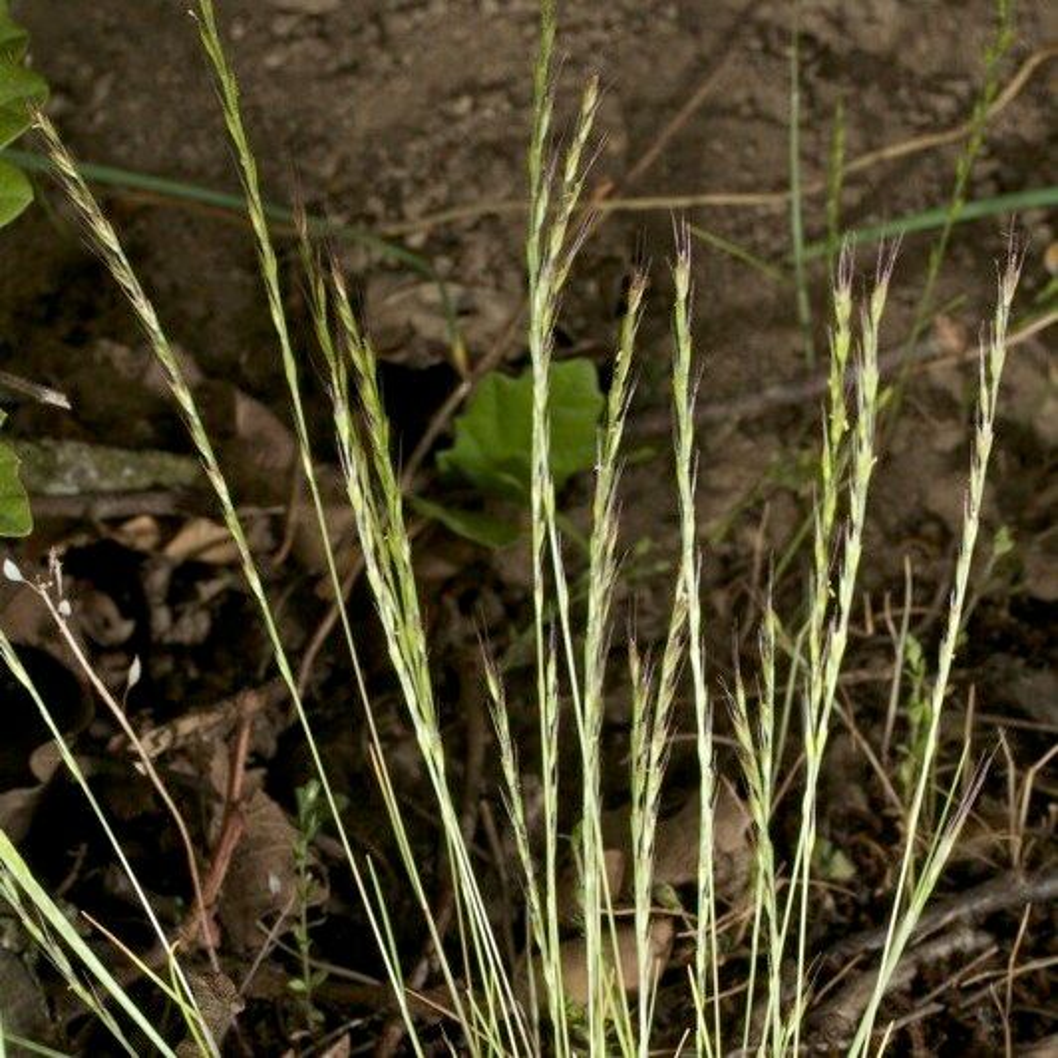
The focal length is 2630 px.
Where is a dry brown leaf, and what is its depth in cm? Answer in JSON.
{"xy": [259, 872], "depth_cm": 38.0}
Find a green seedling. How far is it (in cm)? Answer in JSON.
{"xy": [512, 446], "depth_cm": 40.7}
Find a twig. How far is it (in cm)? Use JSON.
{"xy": [746, 199], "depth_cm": 44.0}
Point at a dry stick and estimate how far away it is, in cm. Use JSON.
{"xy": [820, 384], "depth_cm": 42.1}
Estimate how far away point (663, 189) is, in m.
0.443
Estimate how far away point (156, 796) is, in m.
0.385
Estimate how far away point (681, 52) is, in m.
0.451
